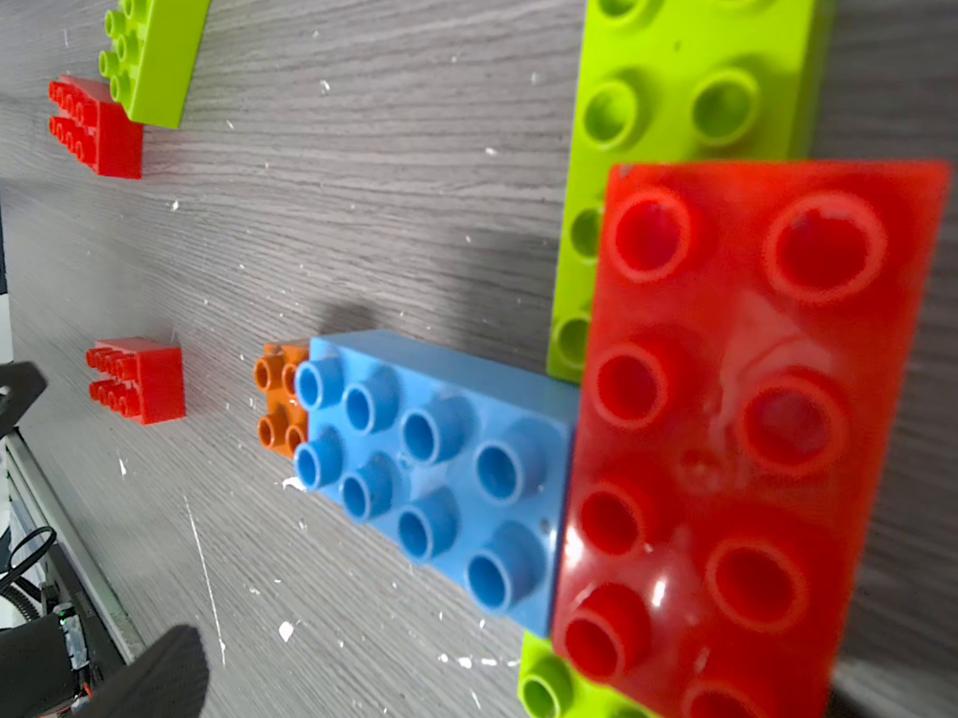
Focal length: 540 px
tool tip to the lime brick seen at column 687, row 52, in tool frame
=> right 29 mm; up 88 mm; forward 21 mm
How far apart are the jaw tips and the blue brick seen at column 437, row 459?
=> 35 mm
